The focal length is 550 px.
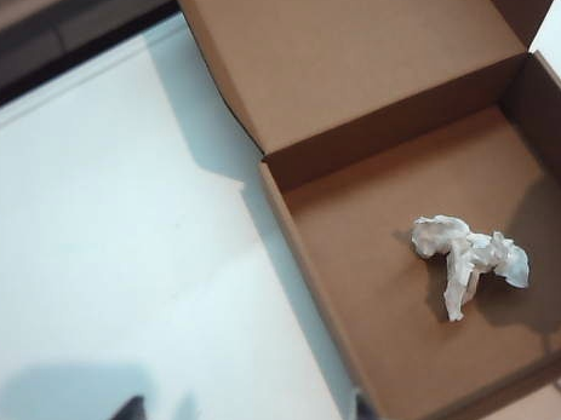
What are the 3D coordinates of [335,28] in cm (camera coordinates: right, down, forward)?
(3.7, -12.5, 37.3)

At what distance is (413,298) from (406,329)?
0.071 ft

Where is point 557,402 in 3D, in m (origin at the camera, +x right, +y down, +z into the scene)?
(0.174, 0.121, 0.344)

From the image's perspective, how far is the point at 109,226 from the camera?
1.291ft

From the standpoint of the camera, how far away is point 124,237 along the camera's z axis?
0.390m

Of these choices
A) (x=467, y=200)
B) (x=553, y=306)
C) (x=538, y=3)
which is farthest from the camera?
(x=467, y=200)

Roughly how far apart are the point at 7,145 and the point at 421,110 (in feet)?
0.992

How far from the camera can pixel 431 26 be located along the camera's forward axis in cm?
37.2

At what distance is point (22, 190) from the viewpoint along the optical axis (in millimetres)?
404

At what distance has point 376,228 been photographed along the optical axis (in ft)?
1.263

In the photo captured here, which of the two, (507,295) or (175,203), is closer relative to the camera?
(507,295)

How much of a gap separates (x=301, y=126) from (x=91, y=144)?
0.168 meters

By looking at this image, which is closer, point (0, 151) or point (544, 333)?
point (544, 333)

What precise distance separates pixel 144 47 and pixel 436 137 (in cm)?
24.1

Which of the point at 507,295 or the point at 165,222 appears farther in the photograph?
the point at 165,222

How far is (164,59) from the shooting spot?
439mm

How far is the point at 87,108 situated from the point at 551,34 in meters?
0.373

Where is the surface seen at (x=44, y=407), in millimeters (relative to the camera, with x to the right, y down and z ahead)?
(-147, 123, 355)

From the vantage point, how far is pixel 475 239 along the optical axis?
0.353 meters

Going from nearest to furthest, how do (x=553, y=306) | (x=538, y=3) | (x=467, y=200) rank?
(x=538, y=3)
(x=553, y=306)
(x=467, y=200)

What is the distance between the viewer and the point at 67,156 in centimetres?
41.3

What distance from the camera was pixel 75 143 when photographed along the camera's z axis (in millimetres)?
416

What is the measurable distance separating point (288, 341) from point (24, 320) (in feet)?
0.573
